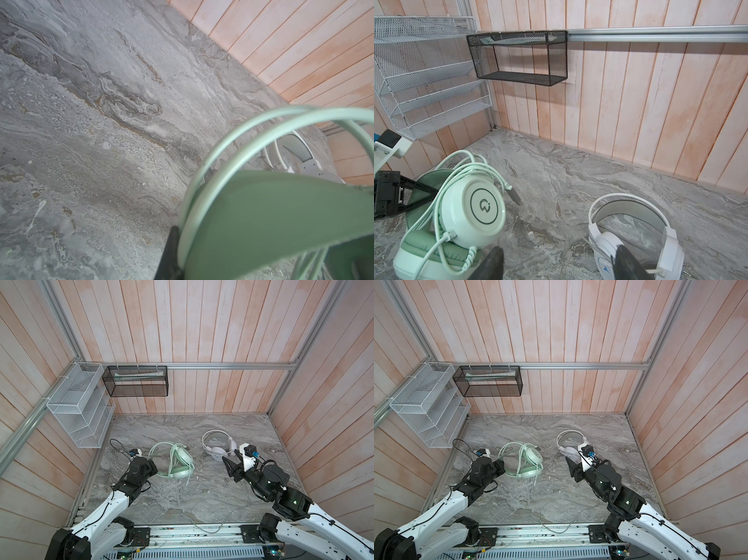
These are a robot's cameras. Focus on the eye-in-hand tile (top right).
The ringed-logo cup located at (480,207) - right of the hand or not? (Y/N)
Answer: N
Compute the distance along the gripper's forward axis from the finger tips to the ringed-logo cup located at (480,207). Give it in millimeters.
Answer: 135
